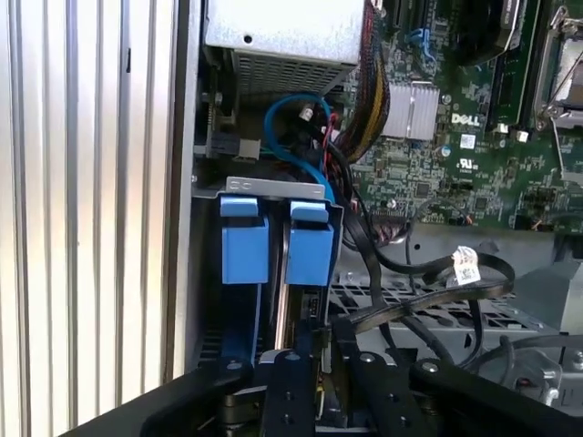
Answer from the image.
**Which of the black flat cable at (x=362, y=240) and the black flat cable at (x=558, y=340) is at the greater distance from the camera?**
The black flat cable at (x=558, y=340)

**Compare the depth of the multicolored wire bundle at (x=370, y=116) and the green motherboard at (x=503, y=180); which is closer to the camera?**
The multicolored wire bundle

